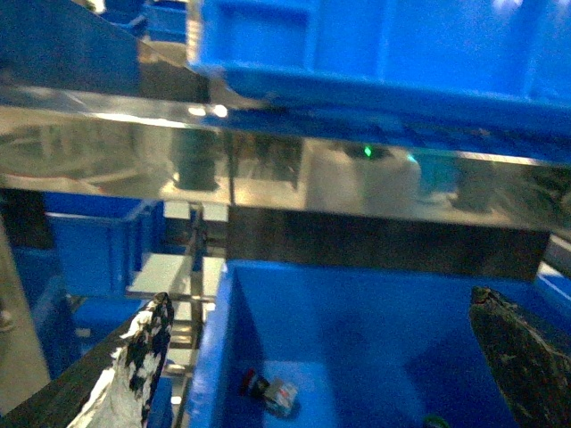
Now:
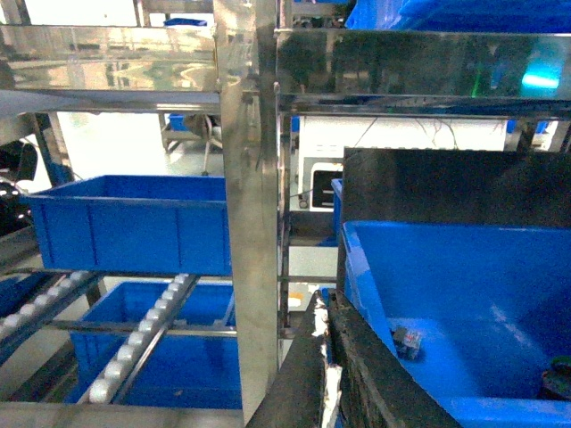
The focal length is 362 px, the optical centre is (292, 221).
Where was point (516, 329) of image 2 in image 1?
[400, 376]
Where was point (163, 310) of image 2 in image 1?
hidden
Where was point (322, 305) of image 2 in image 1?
on the gripper
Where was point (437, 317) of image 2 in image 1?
[323, 361]
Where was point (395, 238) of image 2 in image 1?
[279, 280]
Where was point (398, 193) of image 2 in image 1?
[285, 230]
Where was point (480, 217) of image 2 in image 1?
[371, 260]
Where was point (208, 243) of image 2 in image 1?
[87, 261]
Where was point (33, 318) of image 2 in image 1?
out of view
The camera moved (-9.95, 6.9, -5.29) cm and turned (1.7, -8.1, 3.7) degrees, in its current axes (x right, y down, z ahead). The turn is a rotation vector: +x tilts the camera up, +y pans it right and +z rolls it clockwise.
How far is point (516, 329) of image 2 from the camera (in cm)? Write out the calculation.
Same point in image 1: (400, 376)
Lens distortion: small
With the camera's turn undone = (400, 376) rotated by (-1.7, 8.1, -3.7) degrees = (472, 389)
Shift in y = 389 - 329 = 60 px
Pixels from centre = 389 - 221 = 168 px
Depth = (focal length · move down - pixels from centre · move ahead) / shift = (362 · 6.9 - 168 · (-5.29)) / 60 = (2497.8 - (-888.72)) / 60 = 3386.52 / 60 = 56.4 cm
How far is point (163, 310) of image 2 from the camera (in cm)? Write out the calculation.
Same point in image 1: hidden, so can't triangulate
Estimated depth ≈ 65.7 cm
